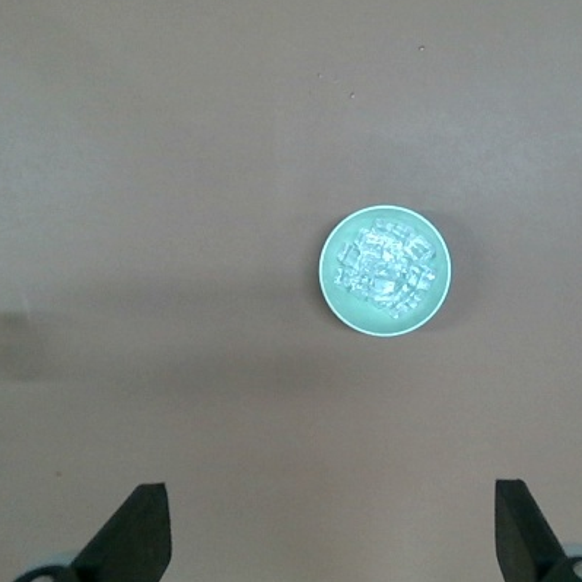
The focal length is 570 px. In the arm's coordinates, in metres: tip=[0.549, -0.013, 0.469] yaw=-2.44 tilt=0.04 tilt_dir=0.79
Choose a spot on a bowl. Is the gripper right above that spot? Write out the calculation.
Bowl: pixel (385, 270)
Going straight down, the gripper lands at: (371, 292)
Offset right in the picture ≈ 0.015 m
Offset up in the picture ≈ 0.024 m
Picture right, in the arm's axes = (cos(yaw), sin(yaw)) = (cos(-2.44), sin(-2.44)) = (-0.764, -0.645)
Picture up, in the arm's axes = (-sin(yaw), cos(yaw)) = (0.645, -0.764)
Move = offset right × picture right + offset up × picture up = 0.015 × (-0.764, -0.645) + 0.024 × (0.645, -0.764) = (0.004, -0.028) m
New position = tip + move = (0.549, -0.013) + (0.004, -0.028) = (0.553, -0.041) m
Length of the move = √(0.004² + (-0.028)²) = 0.028 m
Lined up (within 0.02 m)? 0.028 ≥ 0.02, so no
